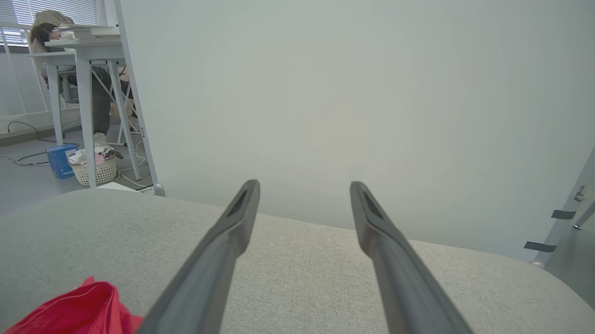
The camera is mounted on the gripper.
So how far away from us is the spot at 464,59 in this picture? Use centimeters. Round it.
~44 cm
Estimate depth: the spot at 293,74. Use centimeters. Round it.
~56 cm
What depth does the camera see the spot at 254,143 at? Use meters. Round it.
~0.66 m
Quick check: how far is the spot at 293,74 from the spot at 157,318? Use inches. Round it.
~23 in
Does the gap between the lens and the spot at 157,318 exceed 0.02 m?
yep
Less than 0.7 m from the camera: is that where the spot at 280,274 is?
yep
